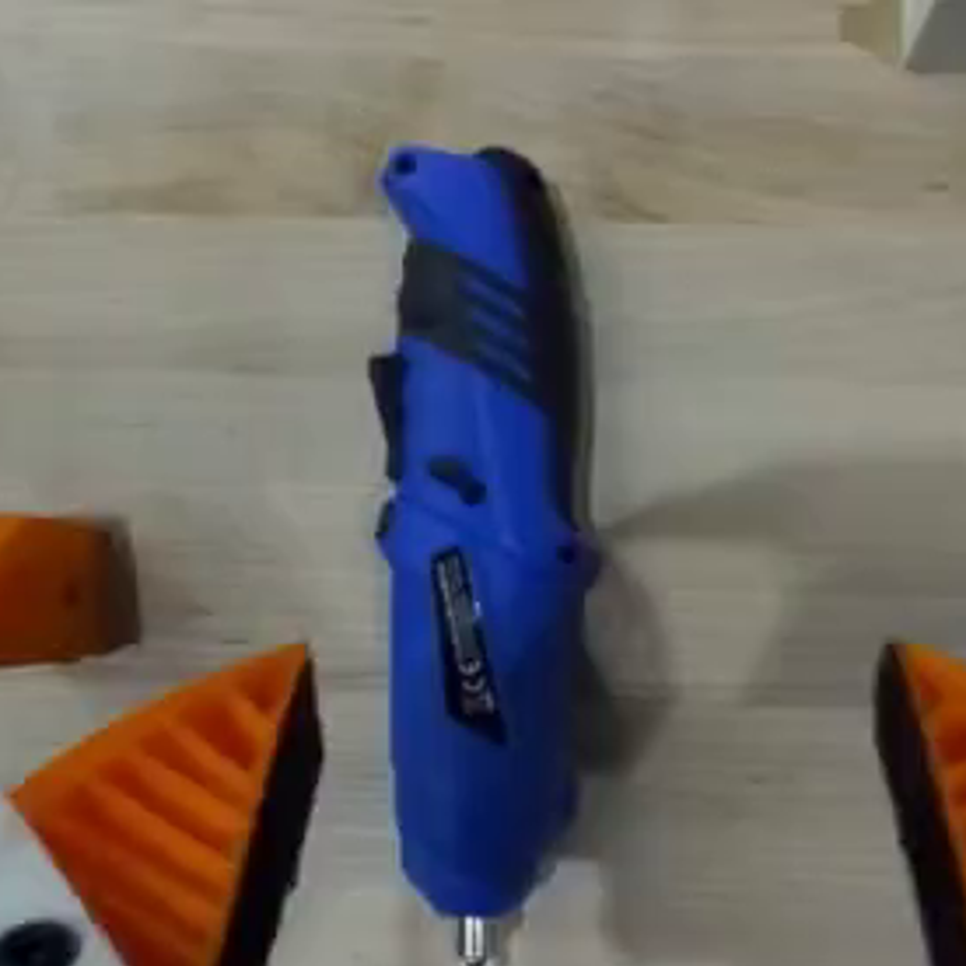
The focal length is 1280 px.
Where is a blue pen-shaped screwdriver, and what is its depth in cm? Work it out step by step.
Location: (481, 526)
Endpoints: (478, 153), (495, 958)
Span in pixels = √((495 − 478)² + (958 − 153)²) = 805 px
Actual span ≈ 21.9 cm
Depth = focal length × actual span ÷ span in pixels = 1280 × 21.9 ÷ 805 = 34.8 cm
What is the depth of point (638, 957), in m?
0.366
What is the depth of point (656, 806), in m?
0.366
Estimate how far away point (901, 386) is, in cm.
36.2
